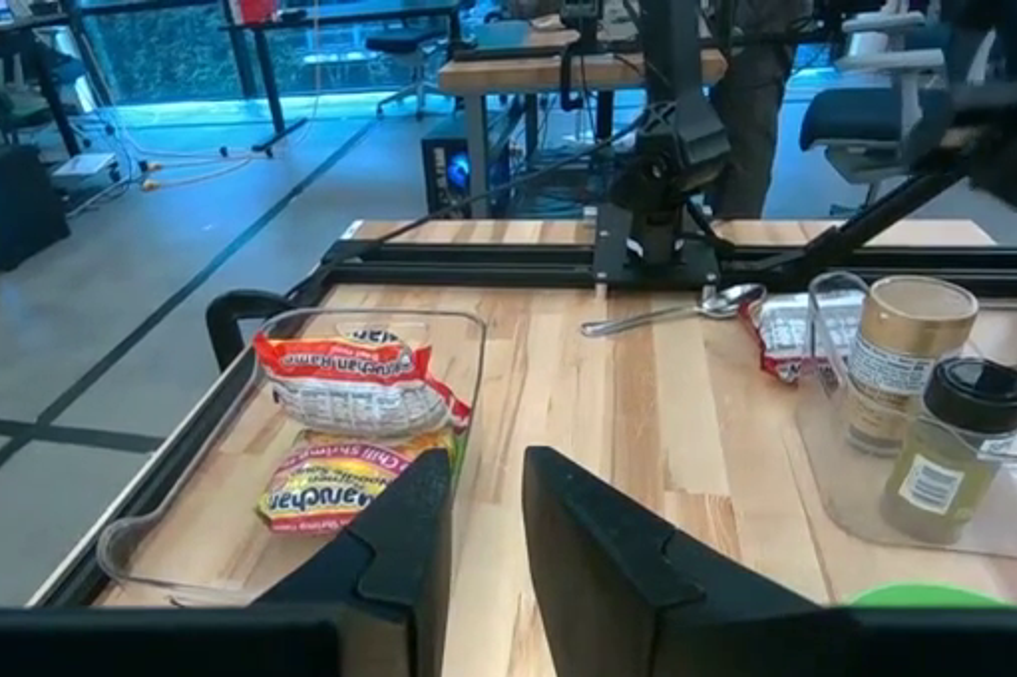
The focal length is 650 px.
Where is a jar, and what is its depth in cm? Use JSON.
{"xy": [978, 397], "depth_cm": 33.7}
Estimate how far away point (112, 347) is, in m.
2.428
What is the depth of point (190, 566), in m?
0.436
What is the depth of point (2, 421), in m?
2.095
